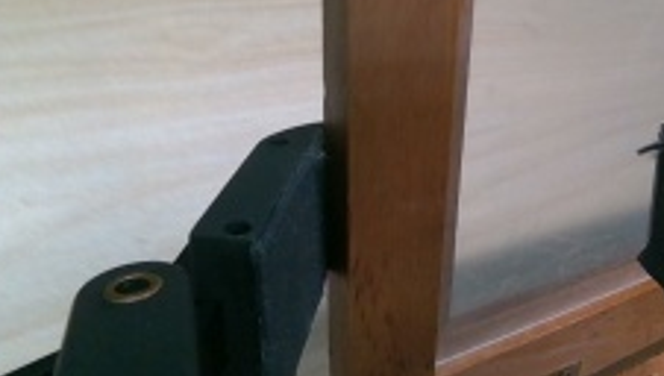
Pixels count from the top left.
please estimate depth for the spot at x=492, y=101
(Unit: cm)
9.3
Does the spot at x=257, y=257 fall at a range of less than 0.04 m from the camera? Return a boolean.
false
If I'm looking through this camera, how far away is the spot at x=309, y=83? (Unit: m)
0.216
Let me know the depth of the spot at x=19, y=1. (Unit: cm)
19.9
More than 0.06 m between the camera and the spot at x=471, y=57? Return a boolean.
true
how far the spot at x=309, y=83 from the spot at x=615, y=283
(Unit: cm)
12.2
